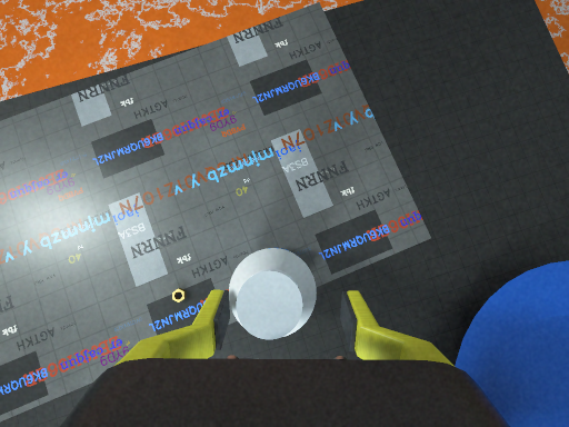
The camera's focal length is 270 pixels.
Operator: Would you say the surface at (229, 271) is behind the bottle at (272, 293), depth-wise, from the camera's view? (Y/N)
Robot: Y
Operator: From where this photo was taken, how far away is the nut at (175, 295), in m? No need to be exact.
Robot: 0.23
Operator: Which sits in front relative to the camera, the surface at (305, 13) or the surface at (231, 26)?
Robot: surface at (305, 13)
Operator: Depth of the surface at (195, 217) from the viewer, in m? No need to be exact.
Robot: 0.24
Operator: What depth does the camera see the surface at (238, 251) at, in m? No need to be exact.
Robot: 0.23
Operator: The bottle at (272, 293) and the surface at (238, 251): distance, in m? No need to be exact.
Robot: 0.12
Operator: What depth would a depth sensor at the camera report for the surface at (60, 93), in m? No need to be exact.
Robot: 0.25
